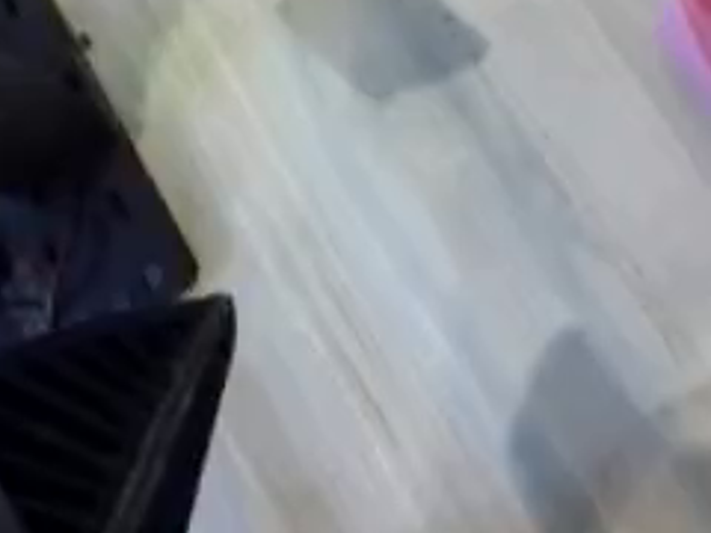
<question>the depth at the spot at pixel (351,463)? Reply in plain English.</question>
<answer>From the lens, the spot at pixel (351,463) is about 44.1 cm away.</answer>
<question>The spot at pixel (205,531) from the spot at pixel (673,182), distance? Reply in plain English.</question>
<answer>The distance from the spot at pixel (205,531) to the spot at pixel (673,182) is 24.5 cm.</answer>
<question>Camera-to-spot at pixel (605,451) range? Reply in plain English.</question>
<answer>The camera's distance to the spot at pixel (605,451) comes out to 39.5 cm.</answer>
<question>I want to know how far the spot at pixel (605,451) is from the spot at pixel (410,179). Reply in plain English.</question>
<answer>The real-world distance between the spot at pixel (605,451) and the spot at pixel (410,179) is approximately 13.0 cm.</answer>
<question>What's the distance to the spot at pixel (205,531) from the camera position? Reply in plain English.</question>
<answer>Seen from the camera, the spot at pixel (205,531) lies at a depth of 47.2 cm.</answer>
